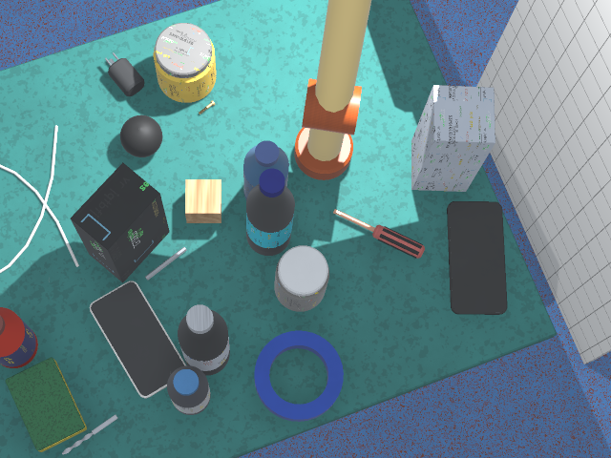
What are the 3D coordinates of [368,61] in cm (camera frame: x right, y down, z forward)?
(9.0, -23.7, 161.2)

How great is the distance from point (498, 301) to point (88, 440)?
0.565m

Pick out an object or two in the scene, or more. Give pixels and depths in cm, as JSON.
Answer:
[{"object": "jar", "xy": [301, 278], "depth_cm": 141.7}, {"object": "box", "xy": [121, 222], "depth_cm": 135.2}]

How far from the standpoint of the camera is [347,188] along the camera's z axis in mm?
1559

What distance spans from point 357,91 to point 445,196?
0.823 feet

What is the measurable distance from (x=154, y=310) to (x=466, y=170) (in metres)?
0.447

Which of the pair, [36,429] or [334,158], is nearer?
[36,429]

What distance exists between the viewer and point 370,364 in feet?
4.905

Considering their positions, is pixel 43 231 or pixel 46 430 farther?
pixel 43 231

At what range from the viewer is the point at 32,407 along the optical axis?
1.433 metres

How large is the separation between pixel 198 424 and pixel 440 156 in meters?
0.460

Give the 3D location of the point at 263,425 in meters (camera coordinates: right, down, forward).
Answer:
(-0.055, 0.252, 1.467)

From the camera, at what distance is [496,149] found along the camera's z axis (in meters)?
2.489

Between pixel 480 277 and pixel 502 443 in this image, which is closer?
pixel 480 277

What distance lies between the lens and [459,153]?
4.645 ft

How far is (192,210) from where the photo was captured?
4.894ft

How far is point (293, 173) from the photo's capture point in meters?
1.562

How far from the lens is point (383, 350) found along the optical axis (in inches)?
59.08
